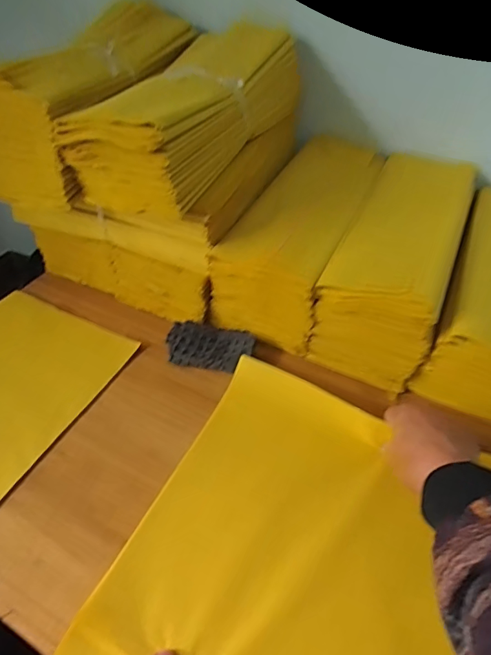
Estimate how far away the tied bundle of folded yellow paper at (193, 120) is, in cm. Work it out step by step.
Edges: (82, 205), (299, 76)
Physical size ≈ 31.9 cm
Size in the image = √((299 − 82)² + (205 − 76)²) = 252 px
Focal length ≈ 440 px
Depth = focal length × physical size ÷ size in the image = 440 × 31.9 ÷ 252 = 55.7 cm
